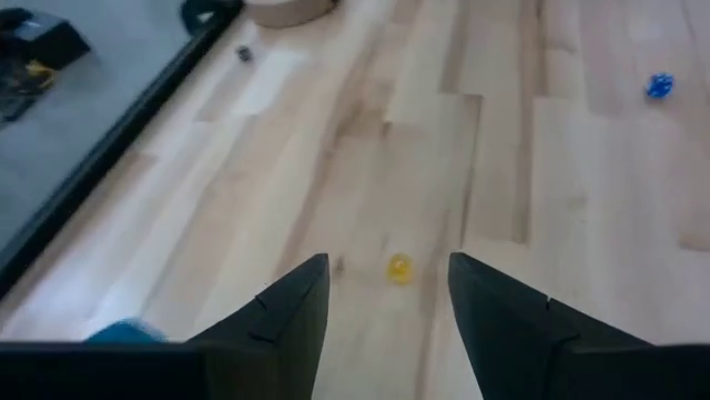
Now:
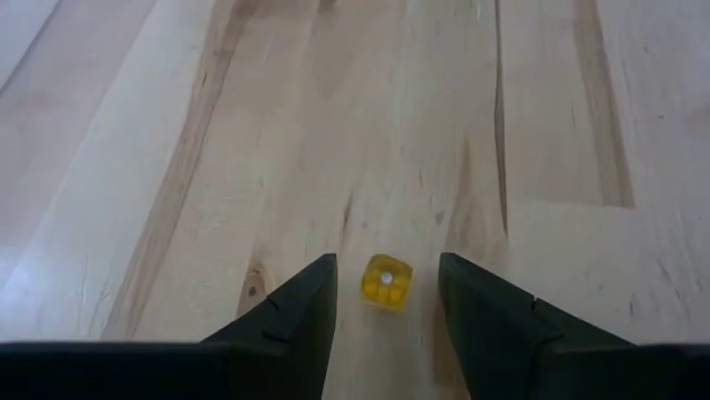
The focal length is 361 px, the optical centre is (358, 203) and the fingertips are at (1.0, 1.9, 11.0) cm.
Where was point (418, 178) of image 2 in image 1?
[422, 223]
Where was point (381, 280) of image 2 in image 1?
[396, 265]
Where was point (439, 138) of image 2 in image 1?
[435, 205]
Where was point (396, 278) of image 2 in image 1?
[403, 263]
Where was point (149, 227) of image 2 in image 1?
[289, 243]
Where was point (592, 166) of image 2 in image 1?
[511, 222]
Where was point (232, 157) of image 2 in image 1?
[331, 209]
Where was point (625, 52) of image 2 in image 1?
[542, 164]
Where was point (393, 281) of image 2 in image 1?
[401, 265]
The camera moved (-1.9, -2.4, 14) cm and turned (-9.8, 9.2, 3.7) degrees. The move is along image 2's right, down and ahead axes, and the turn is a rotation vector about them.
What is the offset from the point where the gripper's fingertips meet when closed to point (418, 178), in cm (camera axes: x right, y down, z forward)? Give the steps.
Match in image 1: (422, 223)
Lens distortion: small
With the camera's turn undone = (422, 223) rotated by (9.8, -9.2, -3.7) degrees = (363, 159)
Shift in x = 363 - 418 = -55 px
Pixels from centre = 363 - 358 = 5 px
Depth = (focal length × move right - pixels from centre × move ahead) / shift = (361 × (-1.9) - 5 × 14) / (-55) = (-685.9 - 70) / (-55) = -755.9 / (-55) = 13.7 cm
Right of the camera = (x - centre x) × depth / focal length = (418 - 358) × 13.7 / 361 = 2.3 cm
Down from the camera = (y - centre y) × depth / focal length = (178 - 203) × 13.7 / 361 = -0.9 cm
Offset = (right, down, depth) - fingertips = (2.3, -0.9, 13.7) - (1.0, 1.9, 11.0) = (1.3, -2.8, 2.7) cm
Between the fingers? no
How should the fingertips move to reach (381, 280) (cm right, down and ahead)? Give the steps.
Match in image 1: (396, 265)
Lens distortion: small
With the camera's turn undone = (396, 265) rotated by (9.8, -9.2, -3.7) degrees = (340, 202)
Shift in y = 202 - 280 = -78 px
Pixels from centre = 202 - 203 = -1 px
Depth = (focal length × move down - pixels from centre × move ahead) / shift = (361 × (-2.4) - (-1) × 14) / (-78) = (-866.4 - (-14)) / (-78) = -852.4 / (-78) = 10.9 cm
Right of the camera = (x - centre x) × depth / focal length = (381 - 358) × 10.9 / 361 = 0.7 cm
Down from the camera = (y - centre y) × depth / focal length = (280 - 203) × 10.9 / 361 = 2.3 cm
Offset = (right, down, depth) - fingertips = (0.7, 2.3, 10.9) - (1.0, 1.9, 11.0) = (-0.3, 0.4, -0.1) cm
Between the fingers? yes
